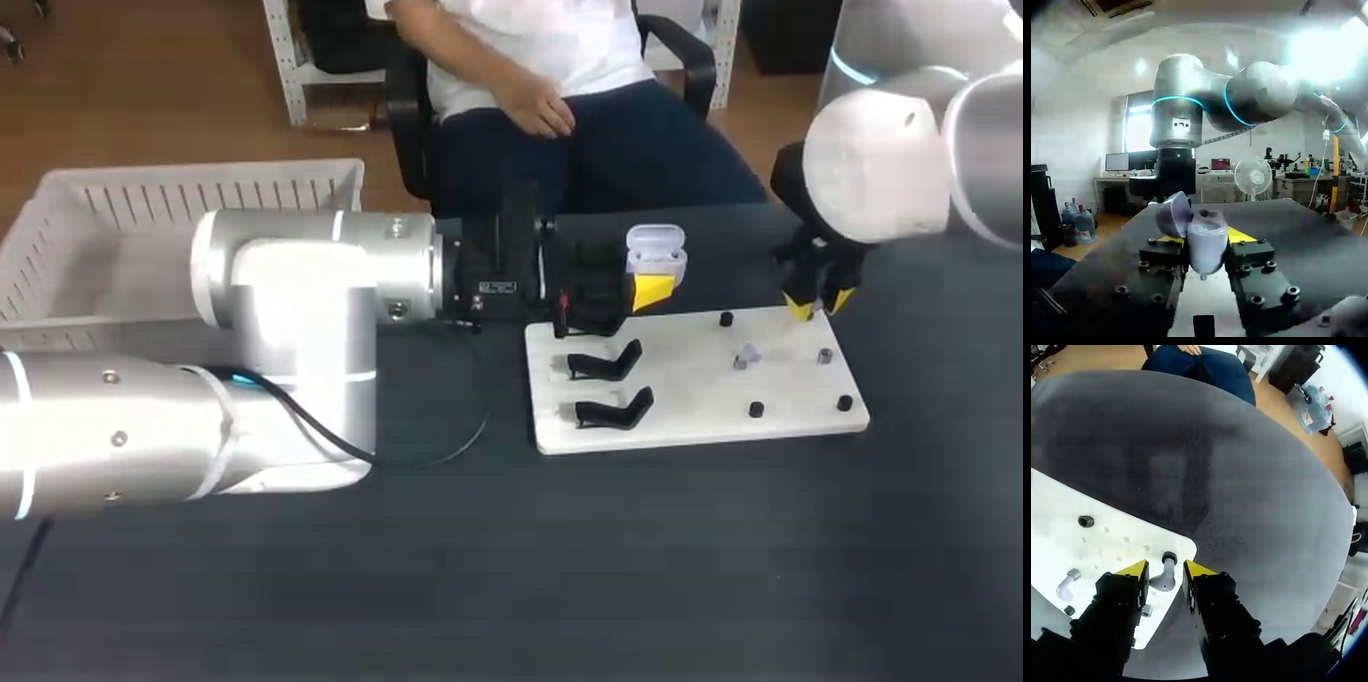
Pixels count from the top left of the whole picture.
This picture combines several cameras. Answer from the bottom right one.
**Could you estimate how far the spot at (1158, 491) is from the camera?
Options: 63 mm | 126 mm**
126 mm

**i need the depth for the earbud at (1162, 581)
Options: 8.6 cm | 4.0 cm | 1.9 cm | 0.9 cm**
8.6 cm

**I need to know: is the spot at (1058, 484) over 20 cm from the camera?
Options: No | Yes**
No

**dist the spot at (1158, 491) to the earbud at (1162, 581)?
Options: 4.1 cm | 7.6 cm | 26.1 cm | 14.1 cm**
7.6 cm

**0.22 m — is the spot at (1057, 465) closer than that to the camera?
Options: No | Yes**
Yes

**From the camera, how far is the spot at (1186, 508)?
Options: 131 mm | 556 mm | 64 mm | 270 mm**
131 mm

